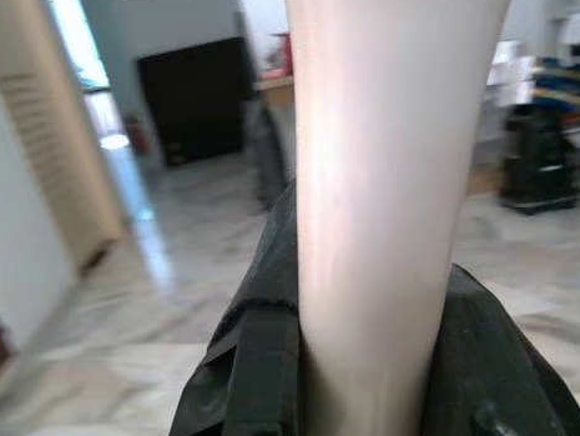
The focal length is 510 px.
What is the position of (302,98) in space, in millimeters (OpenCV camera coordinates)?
(2, -15, 62)

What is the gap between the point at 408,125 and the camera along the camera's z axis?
5.8cm

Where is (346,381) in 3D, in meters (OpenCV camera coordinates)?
(0.008, 0.023, 0.070)

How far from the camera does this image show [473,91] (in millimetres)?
61

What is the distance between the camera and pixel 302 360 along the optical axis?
72mm

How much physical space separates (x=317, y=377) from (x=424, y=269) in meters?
0.023

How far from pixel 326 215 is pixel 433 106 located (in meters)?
0.018

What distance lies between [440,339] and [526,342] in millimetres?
11

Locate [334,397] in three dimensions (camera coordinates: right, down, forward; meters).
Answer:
(0.007, 0.026, 0.072)

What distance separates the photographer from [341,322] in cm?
6.5

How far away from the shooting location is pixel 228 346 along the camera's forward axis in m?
0.067

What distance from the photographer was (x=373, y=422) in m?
0.074

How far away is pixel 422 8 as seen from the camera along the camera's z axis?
59mm

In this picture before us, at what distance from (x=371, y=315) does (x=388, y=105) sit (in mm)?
26

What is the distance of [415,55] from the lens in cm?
6.0

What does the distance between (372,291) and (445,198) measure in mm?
15

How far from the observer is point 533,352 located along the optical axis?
0.205 ft
